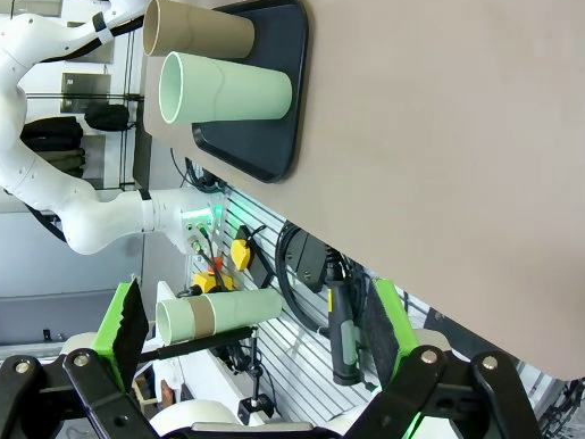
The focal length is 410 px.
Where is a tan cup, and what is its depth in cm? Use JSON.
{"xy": [176, 26], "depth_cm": 54.1}
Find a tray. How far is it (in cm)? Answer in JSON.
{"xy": [259, 148], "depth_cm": 61.0}
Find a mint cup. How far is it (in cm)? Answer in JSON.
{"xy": [203, 89], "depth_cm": 46.0}
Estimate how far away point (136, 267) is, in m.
4.971
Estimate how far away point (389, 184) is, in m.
0.399
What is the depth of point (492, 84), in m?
0.291
